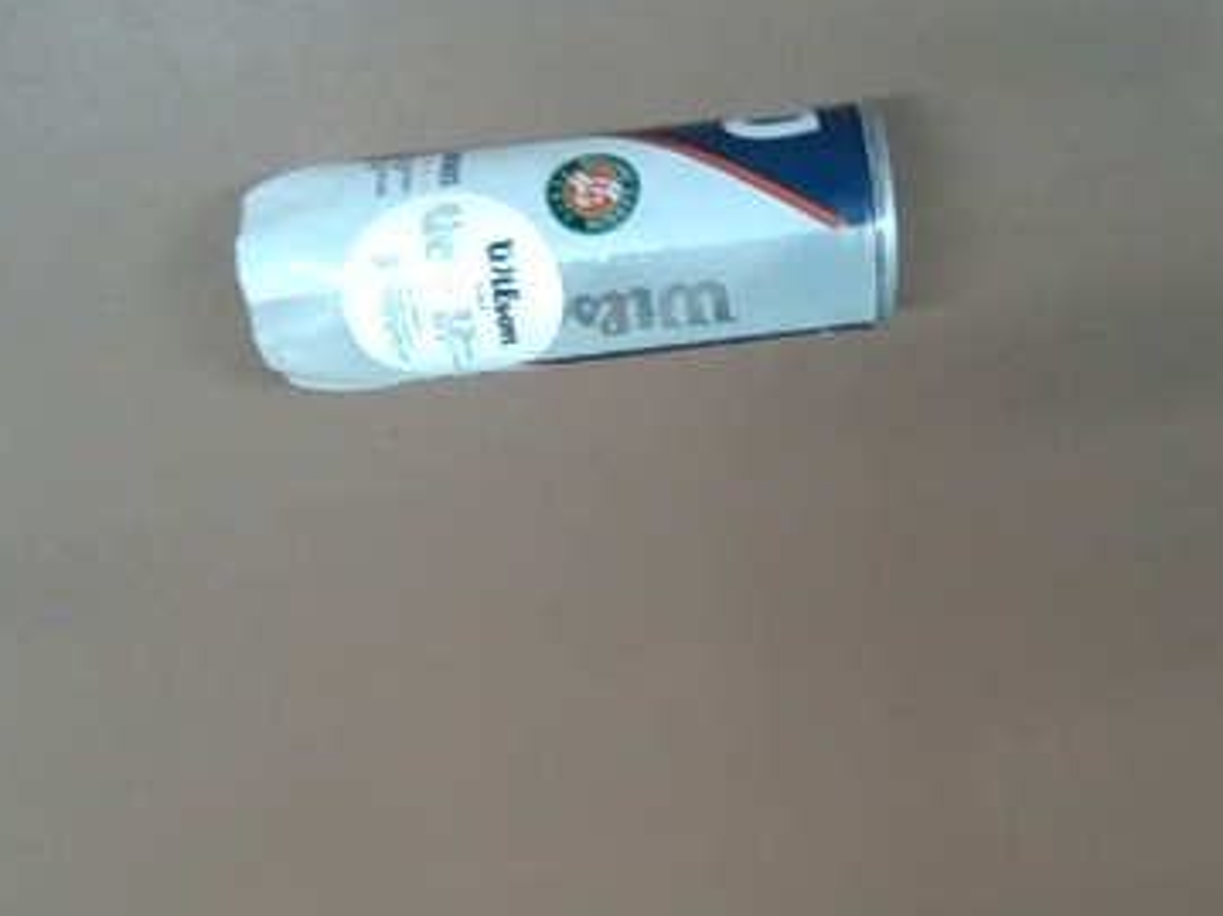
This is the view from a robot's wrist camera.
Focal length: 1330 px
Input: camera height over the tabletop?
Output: 19.8 inches.
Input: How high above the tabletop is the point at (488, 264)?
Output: 2.8 inches.
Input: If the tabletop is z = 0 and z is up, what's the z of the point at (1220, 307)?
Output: 0.0 inches.
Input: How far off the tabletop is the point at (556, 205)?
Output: 2.6 inches.
